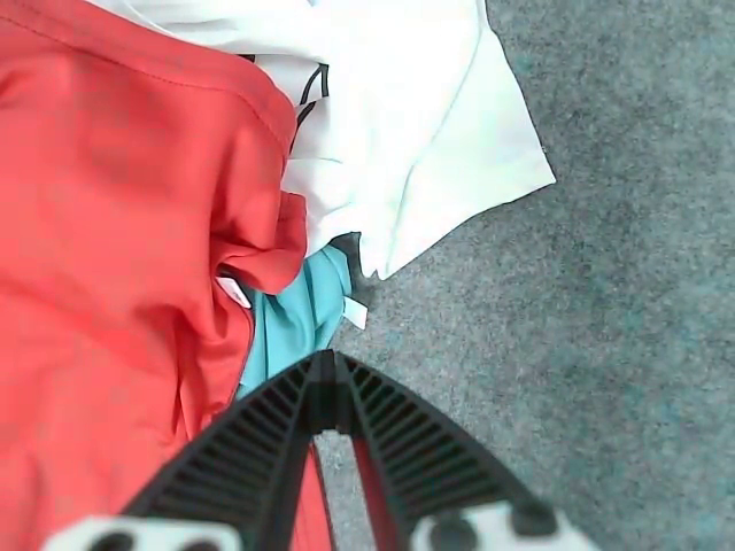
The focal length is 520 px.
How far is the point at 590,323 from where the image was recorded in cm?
25.4

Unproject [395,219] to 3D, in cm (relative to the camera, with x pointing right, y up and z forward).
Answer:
(1.2, 2.7, 23.5)

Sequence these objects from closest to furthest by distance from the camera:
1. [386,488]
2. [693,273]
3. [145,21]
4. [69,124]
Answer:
[386,488], [69,124], [145,21], [693,273]

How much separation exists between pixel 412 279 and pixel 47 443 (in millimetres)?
182

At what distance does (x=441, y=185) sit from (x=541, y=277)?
66 mm

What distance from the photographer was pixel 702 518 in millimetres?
264

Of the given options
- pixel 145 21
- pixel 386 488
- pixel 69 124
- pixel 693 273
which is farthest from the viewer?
pixel 693 273

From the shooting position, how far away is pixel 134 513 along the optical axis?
3.02 inches

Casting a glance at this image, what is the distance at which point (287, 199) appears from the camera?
0.729 ft

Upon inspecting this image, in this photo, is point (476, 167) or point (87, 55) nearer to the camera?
point (87, 55)

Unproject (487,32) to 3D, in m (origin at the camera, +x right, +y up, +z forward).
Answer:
(0.054, 0.111, 0.235)

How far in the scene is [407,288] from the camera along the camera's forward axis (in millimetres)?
253

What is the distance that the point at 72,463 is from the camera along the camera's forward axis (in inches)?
9.25

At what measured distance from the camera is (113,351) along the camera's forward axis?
0.689 ft

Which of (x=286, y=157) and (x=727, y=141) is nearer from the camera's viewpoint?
(x=286, y=157)

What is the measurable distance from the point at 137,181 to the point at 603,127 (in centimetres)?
20.4

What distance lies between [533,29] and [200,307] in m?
0.19

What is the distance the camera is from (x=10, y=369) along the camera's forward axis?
0.22 metres

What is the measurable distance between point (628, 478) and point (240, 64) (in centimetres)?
26.2

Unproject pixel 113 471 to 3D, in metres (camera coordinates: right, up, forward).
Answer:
(-0.116, -0.088, 0.238)

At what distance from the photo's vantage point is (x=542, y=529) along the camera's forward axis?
0.239 feet

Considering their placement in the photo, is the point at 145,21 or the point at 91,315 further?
the point at 145,21

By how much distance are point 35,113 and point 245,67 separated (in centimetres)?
7.1
